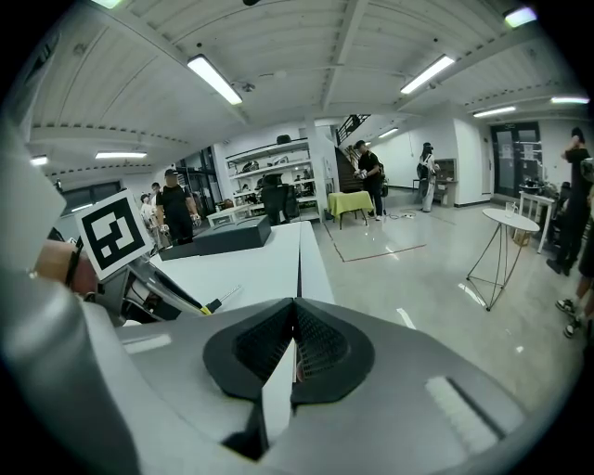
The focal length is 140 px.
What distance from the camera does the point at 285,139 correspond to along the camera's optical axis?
107.23 inches

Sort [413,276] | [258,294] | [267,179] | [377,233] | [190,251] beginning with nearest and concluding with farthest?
1. [258,294]
2. [190,251]
3. [413,276]
4. [267,179]
5. [377,233]

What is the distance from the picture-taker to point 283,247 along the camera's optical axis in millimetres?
384

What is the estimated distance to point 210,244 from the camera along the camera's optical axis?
40.2 cm

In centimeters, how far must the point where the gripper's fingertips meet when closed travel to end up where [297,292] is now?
11.6

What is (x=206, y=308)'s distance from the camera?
176mm

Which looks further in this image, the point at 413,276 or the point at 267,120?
the point at 267,120

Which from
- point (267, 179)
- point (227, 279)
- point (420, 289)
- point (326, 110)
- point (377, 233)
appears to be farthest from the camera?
point (326, 110)

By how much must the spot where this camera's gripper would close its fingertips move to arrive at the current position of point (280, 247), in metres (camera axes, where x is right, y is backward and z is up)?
(-0.037, -0.281, 0.009)

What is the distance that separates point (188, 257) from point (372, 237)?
7.518ft

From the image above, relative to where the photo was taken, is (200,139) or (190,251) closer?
(190,251)

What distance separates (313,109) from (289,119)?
64.5 cm

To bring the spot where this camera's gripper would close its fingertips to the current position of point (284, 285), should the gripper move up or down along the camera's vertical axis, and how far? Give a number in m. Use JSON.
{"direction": "down", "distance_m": 0.041}

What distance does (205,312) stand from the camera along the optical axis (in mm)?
168

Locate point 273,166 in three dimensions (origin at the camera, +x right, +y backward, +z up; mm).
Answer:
(-500, -2850, 1411)

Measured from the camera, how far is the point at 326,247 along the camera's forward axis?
2064 millimetres

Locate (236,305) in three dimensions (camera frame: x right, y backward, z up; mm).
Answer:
(-98, -202, -121)

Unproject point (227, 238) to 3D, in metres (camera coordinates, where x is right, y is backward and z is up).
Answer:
(-0.206, -0.396, -0.022)

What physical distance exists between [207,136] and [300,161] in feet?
9.18

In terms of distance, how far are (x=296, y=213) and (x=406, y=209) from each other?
2883mm

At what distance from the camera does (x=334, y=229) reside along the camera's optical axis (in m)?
2.67

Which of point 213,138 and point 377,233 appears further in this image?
point 213,138

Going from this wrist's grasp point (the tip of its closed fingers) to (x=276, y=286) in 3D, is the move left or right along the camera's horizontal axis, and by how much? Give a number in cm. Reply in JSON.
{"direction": "left", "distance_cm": 2.9}

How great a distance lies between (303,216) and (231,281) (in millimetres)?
3146

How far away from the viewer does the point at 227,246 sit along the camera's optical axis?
0.40 meters

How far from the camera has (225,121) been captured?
2.69 meters

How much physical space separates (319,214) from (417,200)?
10.280ft
